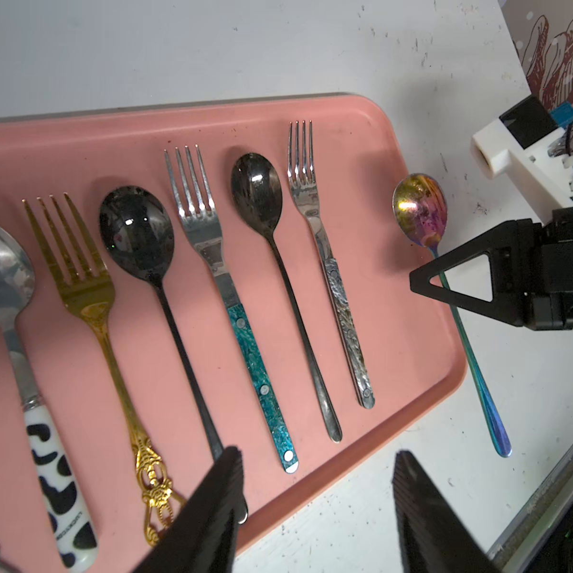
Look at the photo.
Input: In the camera's picture, would you move the gripper up or down to point at the rainbow-tinted spoon?
Output: Up
Input: left or right of the jaws: the pink tray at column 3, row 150
Output: Left
Input: How long is a straight line from the fingertips to the silver fork at column 302, row 182? No need to be exact. Write numbers in words.
Output: Two hundred seventeen millimetres
Input: How far left or right of the fingertips is the rainbow-tinted spoon? No need to be exact. Write numbers in words.
Output: Right by seventy-seven millimetres
Input: how far is the rainbow-tinted spoon in front of gripper along the direction its pointing
No need to be exact. Write numbers in words.
Output: One hundred eighty-five millimetres
Input: Check the wrist cam and decide if the hand goes up or down to aim at the pink tray.
Output: Up
Input: How far should the end effector advance along its axis to be level with the pink tray? No need to be exact. Write numbers in words.
Output: One hundred thirty-seven millimetres
